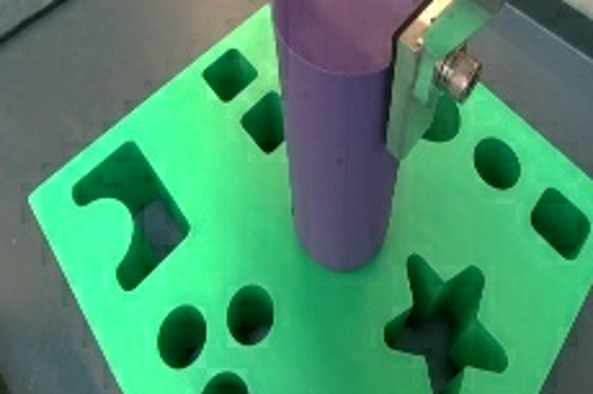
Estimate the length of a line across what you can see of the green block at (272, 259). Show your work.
True size ≈ 25.2 cm
Endpoints: (72, 161), (537, 390)
Apparent size = √((537 - 72)² + (390 - 161)²) = 518 px
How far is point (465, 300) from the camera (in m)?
0.220
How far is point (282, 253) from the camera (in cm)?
20.3
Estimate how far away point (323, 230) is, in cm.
17.4
